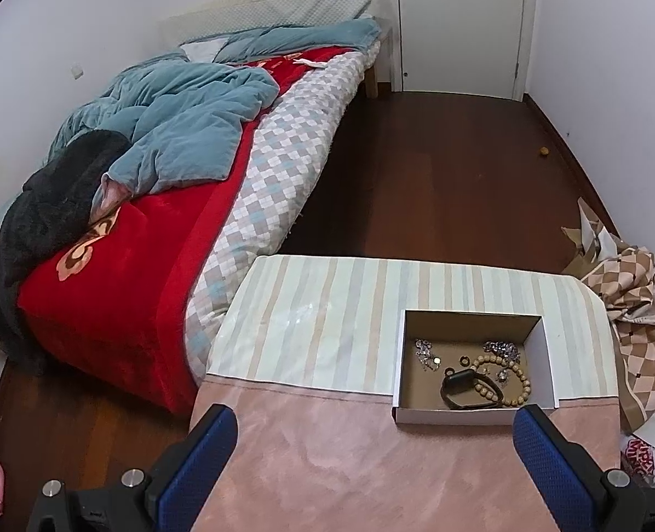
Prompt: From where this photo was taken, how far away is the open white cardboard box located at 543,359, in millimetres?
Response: 321 millimetres

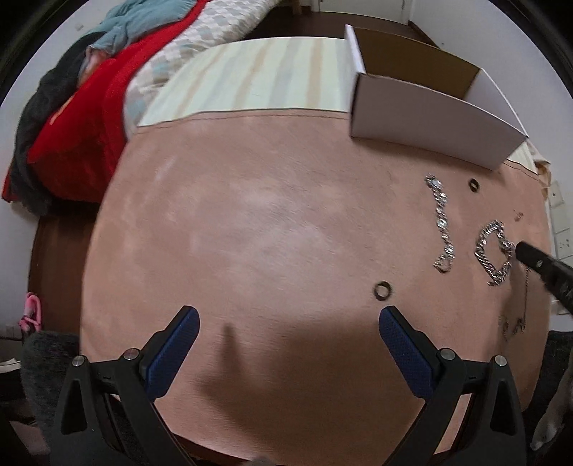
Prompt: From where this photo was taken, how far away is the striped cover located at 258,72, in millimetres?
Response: 218 millimetres

